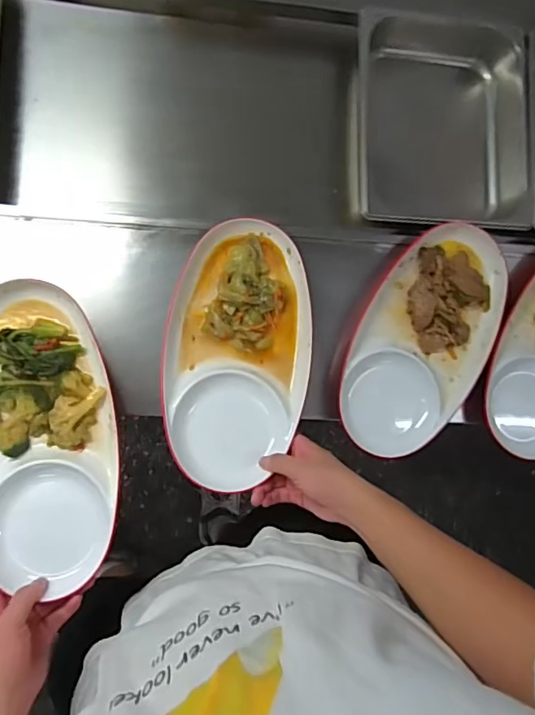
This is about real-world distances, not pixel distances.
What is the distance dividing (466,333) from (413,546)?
1.107 feet

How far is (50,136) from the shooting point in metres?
0.786

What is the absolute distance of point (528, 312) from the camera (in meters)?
0.759

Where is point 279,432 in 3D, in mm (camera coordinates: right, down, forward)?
(14, 90, 634)

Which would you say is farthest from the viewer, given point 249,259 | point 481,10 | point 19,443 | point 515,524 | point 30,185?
point 515,524

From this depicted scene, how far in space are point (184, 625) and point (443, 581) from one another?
232 mm

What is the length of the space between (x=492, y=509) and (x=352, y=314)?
1.052 meters

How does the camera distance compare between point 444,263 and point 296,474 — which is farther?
point 444,263

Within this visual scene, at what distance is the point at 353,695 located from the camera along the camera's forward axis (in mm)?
293

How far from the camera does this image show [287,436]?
632mm

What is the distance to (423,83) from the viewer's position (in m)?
0.891

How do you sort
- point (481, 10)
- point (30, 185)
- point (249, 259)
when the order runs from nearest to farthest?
point (249, 259) < point (30, 185) < point (481, 10)

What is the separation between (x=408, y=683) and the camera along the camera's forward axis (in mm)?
290

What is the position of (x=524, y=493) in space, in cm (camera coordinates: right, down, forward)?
(73.7, 39.0, 152.2)

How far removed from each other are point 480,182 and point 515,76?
0.516ft

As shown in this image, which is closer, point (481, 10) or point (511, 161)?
point (511, 161)

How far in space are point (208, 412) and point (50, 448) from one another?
18.0 cm

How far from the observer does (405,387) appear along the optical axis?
709mm

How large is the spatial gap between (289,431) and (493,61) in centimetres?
67.3

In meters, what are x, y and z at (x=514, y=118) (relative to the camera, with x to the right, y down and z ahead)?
(0.371, -0.359, 0.798)

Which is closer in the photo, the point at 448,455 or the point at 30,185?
the point at 30,185

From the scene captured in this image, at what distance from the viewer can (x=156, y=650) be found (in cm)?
42.2

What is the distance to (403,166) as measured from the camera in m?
0.907
